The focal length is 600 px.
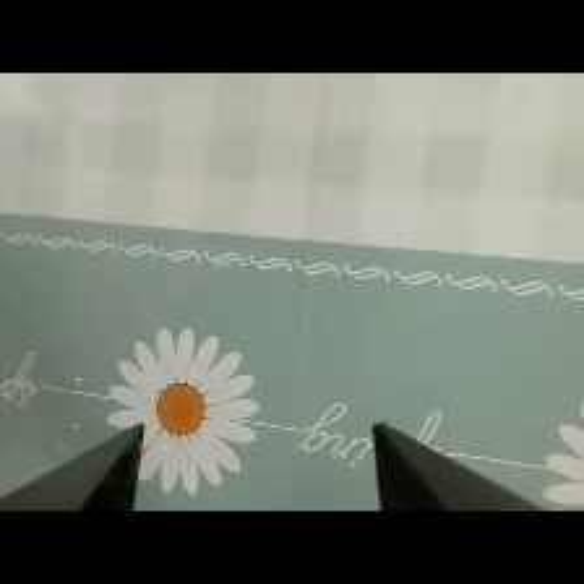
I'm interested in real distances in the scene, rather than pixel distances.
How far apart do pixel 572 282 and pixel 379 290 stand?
12.4 cm

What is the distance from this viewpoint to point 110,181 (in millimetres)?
475

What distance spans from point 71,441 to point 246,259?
201 millimetres

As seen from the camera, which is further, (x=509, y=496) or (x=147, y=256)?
(x=147, y=256)

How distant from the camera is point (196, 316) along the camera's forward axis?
1.496ft

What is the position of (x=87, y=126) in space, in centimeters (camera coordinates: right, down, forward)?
(-13.3, -15.9, 48.0)

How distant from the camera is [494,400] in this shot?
1.321 ft

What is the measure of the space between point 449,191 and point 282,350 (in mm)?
161

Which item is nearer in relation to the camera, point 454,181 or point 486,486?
point 486,486

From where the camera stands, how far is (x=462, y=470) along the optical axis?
15.6 centimetres

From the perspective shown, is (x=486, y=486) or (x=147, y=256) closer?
(x=486, y=486)

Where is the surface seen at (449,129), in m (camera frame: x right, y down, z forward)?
(0.135, -0.134, 0.411)

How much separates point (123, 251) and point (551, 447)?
0.337 meters

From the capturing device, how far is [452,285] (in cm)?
41.2

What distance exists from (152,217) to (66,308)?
0.336ft

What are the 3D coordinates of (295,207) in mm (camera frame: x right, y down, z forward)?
(31, -86, 439)

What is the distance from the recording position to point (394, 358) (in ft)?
1.379

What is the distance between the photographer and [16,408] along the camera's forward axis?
489 mm

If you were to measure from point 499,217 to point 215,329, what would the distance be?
0.705 ft

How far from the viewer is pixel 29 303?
49.1 centimetres

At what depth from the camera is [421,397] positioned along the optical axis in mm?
415
